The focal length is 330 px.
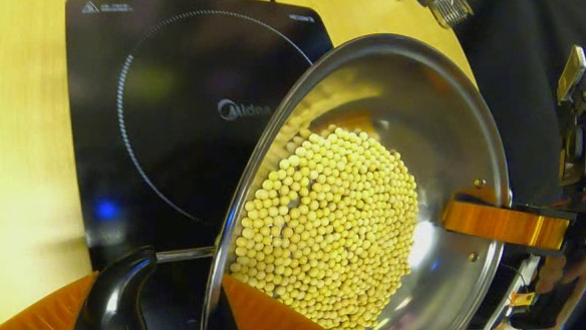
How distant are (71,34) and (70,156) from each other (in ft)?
0.366

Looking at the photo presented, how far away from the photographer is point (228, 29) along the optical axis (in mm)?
258

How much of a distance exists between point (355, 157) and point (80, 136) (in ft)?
0.640

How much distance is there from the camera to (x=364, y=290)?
237mm

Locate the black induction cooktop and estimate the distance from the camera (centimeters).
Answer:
(167,88), 21.8 centimeters

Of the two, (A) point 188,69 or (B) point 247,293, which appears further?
(A) point 188,69

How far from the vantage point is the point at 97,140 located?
0.184m

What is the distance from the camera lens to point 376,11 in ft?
1.708

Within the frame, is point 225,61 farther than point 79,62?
Yes

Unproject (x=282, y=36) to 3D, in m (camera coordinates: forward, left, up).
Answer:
(0.293, 0.002, 0.139)

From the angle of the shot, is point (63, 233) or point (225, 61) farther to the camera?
point (225, 61)

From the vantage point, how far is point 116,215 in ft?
0.609

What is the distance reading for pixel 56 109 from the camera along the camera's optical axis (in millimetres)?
198

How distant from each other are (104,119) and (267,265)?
15.6 centimetres

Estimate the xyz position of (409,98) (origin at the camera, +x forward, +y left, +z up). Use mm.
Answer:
(230, -93, 52)

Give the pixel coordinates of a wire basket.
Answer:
[450,6]

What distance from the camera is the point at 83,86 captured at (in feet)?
0.595

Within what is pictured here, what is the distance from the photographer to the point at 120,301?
9.3 centimetres

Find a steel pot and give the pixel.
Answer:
[448,108]

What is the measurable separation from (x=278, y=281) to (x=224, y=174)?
0.097 metres
